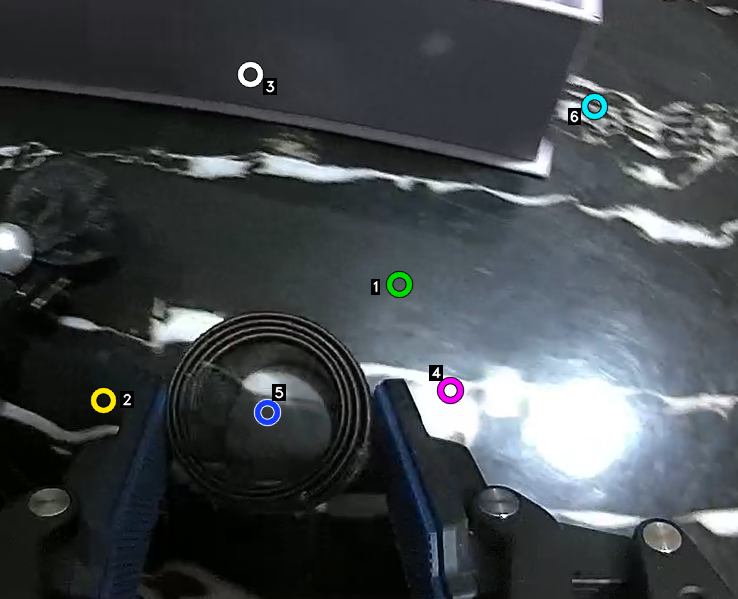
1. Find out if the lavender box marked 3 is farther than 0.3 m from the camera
Nope
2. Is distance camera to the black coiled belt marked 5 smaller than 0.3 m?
Yep
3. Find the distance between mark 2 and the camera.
Approx. 0.135 m
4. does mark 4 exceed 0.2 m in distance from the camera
Nope
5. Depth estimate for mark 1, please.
Approx. 0.143 m
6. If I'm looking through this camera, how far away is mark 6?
Approx. 0.159 m
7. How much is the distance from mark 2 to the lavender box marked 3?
Approx. 0.096 m
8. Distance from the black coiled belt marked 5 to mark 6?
Approx. 0.130 m
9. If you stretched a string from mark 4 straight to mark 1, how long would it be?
Approx. 0.030 m
